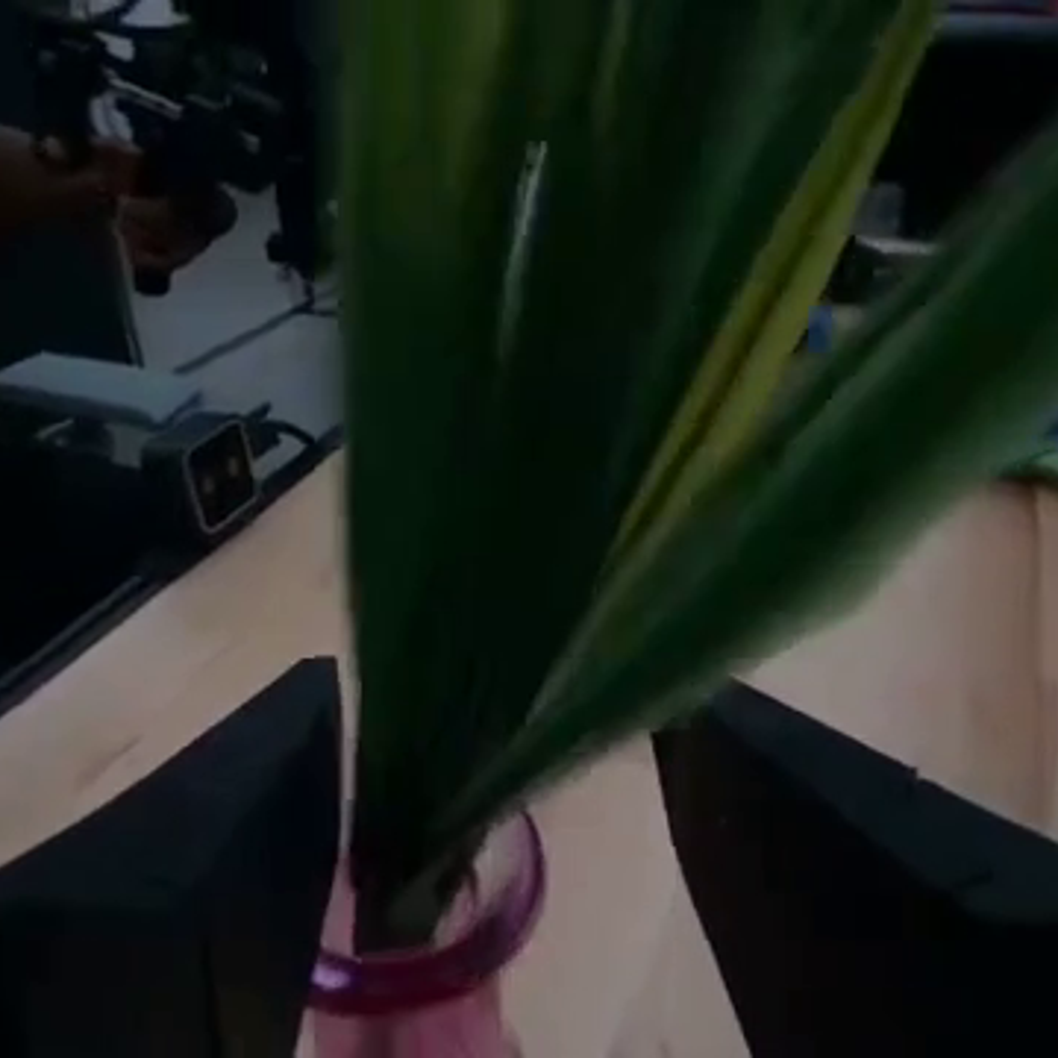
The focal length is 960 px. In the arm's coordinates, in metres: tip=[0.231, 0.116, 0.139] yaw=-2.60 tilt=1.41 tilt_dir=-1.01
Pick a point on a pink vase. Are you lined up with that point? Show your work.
Pink vase: pixel (404, 1003)
Where the gripper would land if lowered vertically: (511, 695)
Offset right in the image ≈ -0.014 m
Offset up in the image ≈ -0.024 m
Image right, in the arm's axes = (cos(yaw), sin(yaw)) = (cos(-2.60), sin(-2.60)) = (-0.857, -0.516)
Image up, in the arm's axes = (-sin(yaw), cos(yaw)) = (0.516, -0.857)
Move = offset right × image right + offset up × image up = -0.014 × (-0.857, -0.516) + (-0.024) × (0.516, -0.857) = (0.000, 0.028) m
Target = tip + move = (0.231, 0.116) + (0.000, 0.028) = (0.231, 0.144) m
Length of the move = √(0.000² + 0.028²) = 0.028 m
Lined up (within 0.02 m)? 0.028 ≥ 0.02, so no
